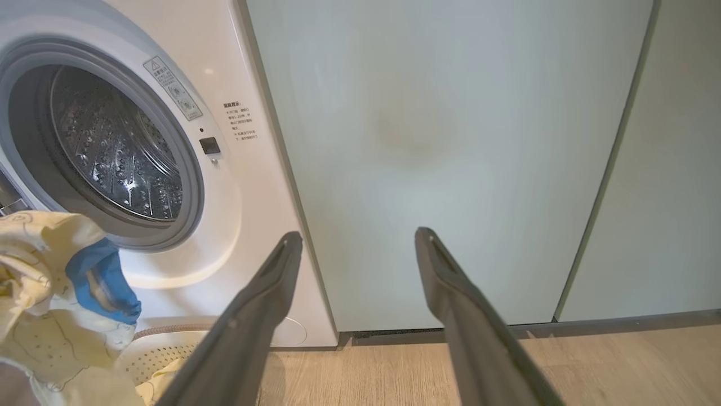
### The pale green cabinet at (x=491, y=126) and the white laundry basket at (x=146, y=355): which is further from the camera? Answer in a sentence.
The white laundry basket is deeper.

